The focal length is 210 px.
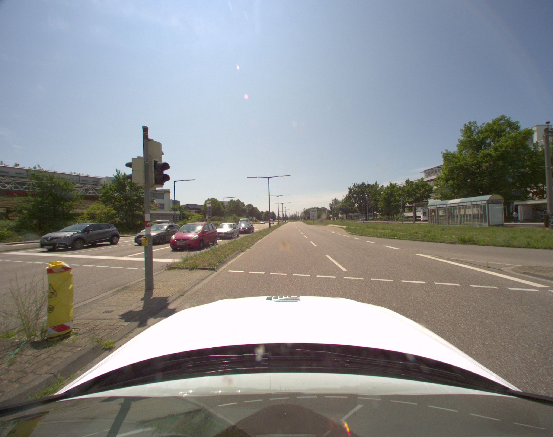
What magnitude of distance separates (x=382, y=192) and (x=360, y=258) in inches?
2444

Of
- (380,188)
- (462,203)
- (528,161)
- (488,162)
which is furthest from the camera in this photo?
(380,188)

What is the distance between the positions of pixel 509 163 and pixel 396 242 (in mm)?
28396

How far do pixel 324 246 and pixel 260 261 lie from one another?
5.39 m

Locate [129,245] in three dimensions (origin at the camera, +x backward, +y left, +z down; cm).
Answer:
(-1398, 1020, 190)

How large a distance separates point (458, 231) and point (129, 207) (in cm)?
3939

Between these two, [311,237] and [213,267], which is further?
[311,237]

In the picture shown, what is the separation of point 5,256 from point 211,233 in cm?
963

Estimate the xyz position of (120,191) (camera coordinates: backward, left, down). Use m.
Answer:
(-30.96, 24.00, -3.80)

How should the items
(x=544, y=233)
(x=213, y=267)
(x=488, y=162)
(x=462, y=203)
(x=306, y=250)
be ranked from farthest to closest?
1. (x=488, y=162)
2. (x=462, y=203)
3. (x=544, y=233)
4. (x=306, y=250)
5. (x=213, y=267)

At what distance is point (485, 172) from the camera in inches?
1159

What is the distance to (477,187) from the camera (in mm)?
32561

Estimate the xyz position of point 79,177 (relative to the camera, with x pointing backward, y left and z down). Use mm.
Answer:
(-65508, 63649, -12376)

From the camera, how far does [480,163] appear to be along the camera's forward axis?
29567 millimetres

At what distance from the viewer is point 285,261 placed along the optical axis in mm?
7726

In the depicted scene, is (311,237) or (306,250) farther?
(311,237)

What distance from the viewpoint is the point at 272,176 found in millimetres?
35143

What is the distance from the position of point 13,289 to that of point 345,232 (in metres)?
24.3

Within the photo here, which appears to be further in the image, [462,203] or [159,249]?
[462,203]

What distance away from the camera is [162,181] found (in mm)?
4953

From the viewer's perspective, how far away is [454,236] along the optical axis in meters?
14.9

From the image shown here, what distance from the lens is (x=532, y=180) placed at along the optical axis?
30.7m

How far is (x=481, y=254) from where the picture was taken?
846cm
